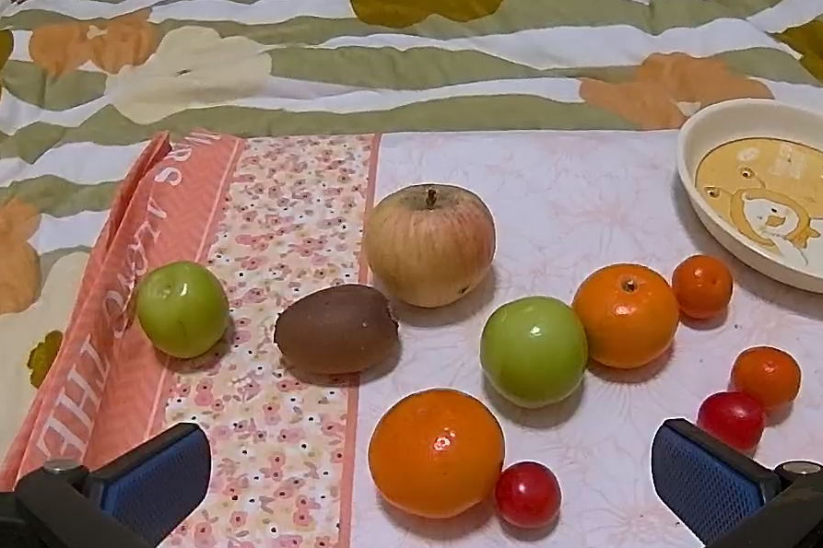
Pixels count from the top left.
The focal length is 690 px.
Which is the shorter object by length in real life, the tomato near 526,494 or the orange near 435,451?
The tomato.

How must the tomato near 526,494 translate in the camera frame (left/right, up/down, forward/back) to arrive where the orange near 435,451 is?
Left by 4.0 centimeters, then up by 2.0 centimeters, then back by 0.0 centimeters.

